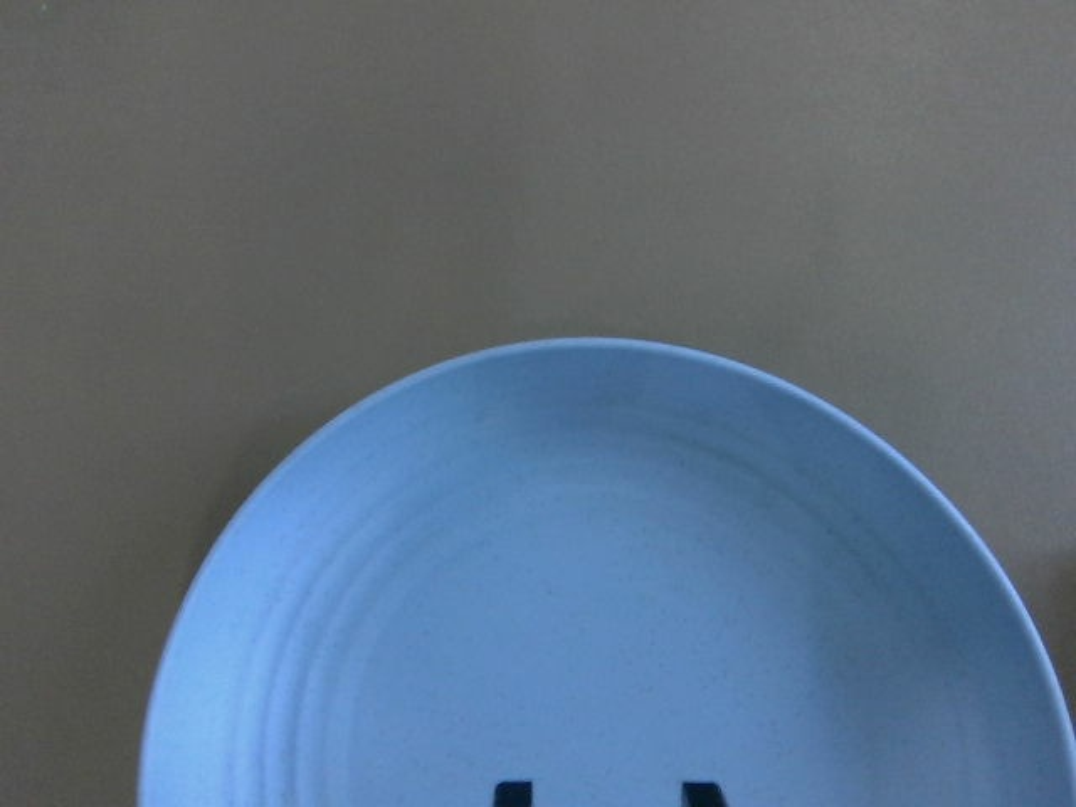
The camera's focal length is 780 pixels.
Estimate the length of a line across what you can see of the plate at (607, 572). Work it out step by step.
Physical span ≈ 19.4 cm
Edges: (200, 572), (1001, 572)
Span in the image = 1001 - 200 = 801 px
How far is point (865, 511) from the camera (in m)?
0.197
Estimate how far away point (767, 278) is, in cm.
22.6
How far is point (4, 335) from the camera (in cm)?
25.2
